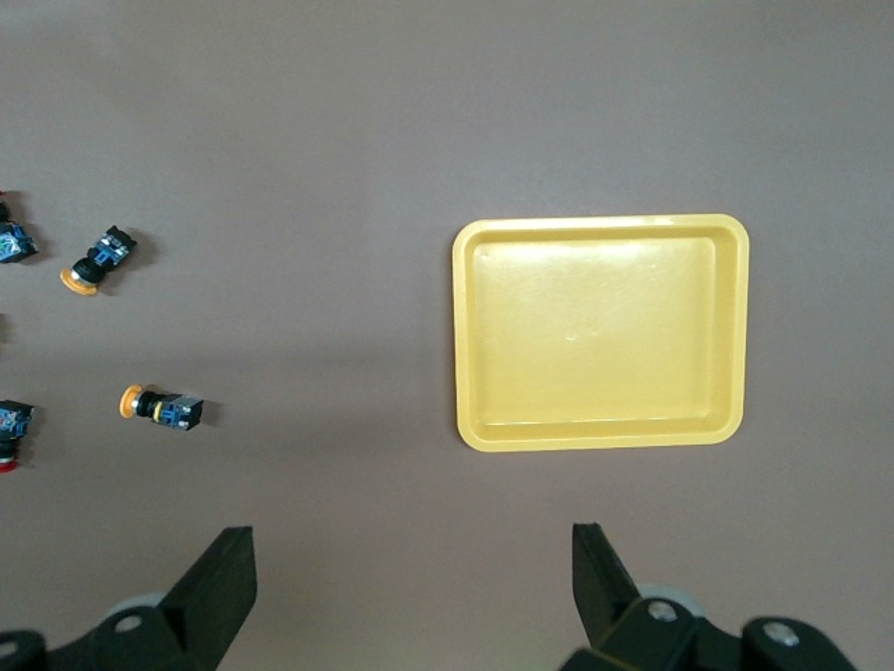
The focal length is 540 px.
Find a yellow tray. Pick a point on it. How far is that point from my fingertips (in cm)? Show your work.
Where the fingertips would meet: at (414, 534), depth ≈ 16.4 cm
Yellow tray: at (601, 332), depth ≈ 63.7 cm
Forward = object depth − fingertip depth = 63.7 − 16.4 = 47.3 cm
Right of the fingertips ≈ 18.9 cm
Down from the fingertips ≈ -6.6 cm
Straight-line distance = √(forward² + right² + down²) = √(47.3² + 18.9² + (-6.6)²) = 51.4 cm
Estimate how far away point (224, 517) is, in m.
0.659
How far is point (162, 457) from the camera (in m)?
0.649
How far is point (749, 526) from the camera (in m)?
0.668
